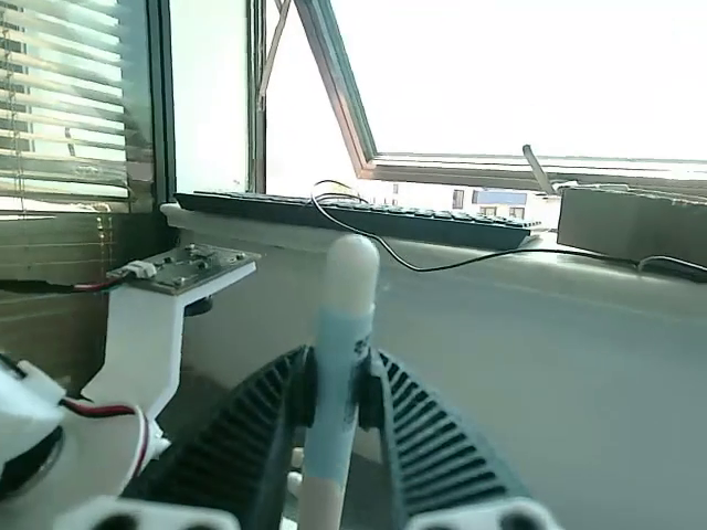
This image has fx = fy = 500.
[request] Depth of the surface at 244,38 from the viewer?
[reply] Approx. 0.911 m.
[request] depth from camera for the surface at 581,381
[reply] Approx. 0.432 m.
[request] Which object lies further away from the lens, the surface at 19,78 or the surface at 495,104?
[reply] The surface at 495,104.
[request] At what distance from the camera does the surface at 14,213 appear?
[reply] Approx. 0.659 m.
[request] Is the surface at 214,362 more distant from the camera than 0.9 m?
[reply] No.
[request] What distance is there between the surface at 19,78 and the surface at 244,38?
[reply] Approx. 0.390 m.
[request] How far apart are the surface at 495,104 and the surface at 14,213 in real space, point to point?
[reply] Approx. 0.715 m.
[request] What's the distance to the surface at 10,253 from the camera position?
[reply] Approx. 0.655 m.
